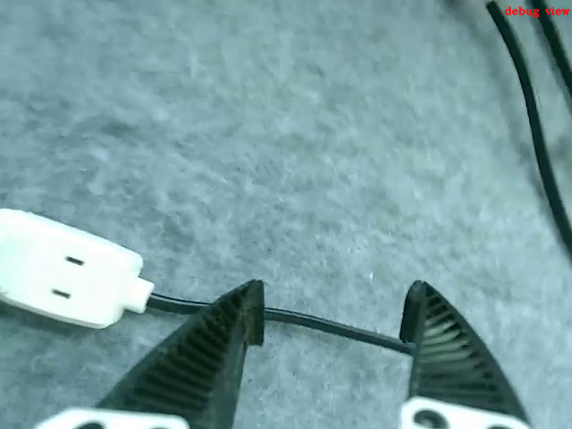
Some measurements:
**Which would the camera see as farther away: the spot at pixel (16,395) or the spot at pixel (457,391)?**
The spot at pixel (16,395).

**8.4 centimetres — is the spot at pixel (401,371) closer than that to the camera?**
No.

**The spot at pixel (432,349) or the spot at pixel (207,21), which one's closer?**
The spot at pixel (432,349).

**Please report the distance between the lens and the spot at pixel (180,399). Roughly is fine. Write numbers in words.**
Eight centimetres.

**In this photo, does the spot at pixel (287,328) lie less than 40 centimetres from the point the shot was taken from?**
Yes.

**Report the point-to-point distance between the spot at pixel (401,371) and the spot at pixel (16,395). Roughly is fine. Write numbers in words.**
Fifteen centimetres.

